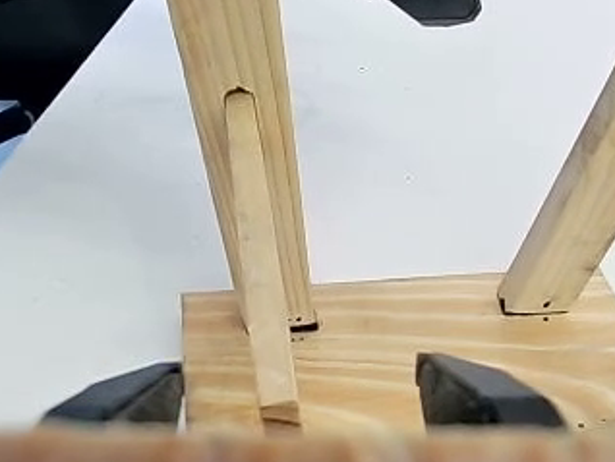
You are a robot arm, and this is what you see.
Input: What's the camera depth reading for pixel (544, 240)? No need to be exact.
Output: Around 28 centimetres
Input: Which is the closer of the two, pixel (28, 352) or pixel (432, 180)?
Output: Pixel (28, 352)
Input: What is the range offset of pixel (109, 89) behind pixel (343, 416)? No need to be exact.
Output: Around 22 centimetres
